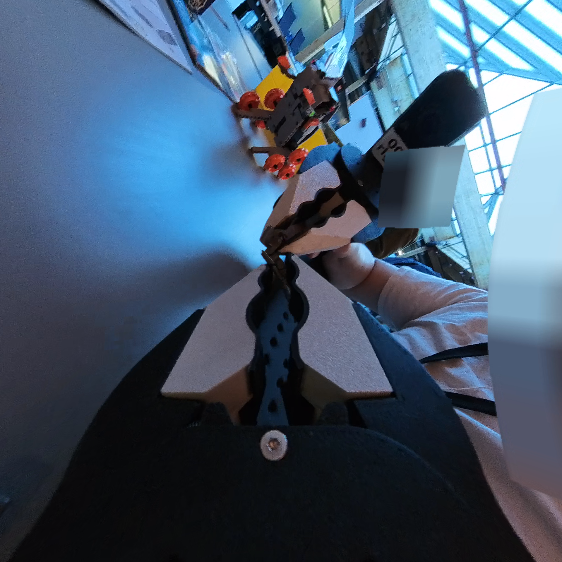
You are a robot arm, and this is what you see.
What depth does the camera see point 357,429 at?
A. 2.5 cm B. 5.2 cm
B.
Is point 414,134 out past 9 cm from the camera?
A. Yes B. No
A.
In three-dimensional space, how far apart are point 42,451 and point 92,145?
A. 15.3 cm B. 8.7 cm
A.
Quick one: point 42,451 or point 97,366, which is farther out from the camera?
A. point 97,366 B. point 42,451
A.
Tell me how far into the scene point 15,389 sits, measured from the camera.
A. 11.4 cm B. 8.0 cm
B.
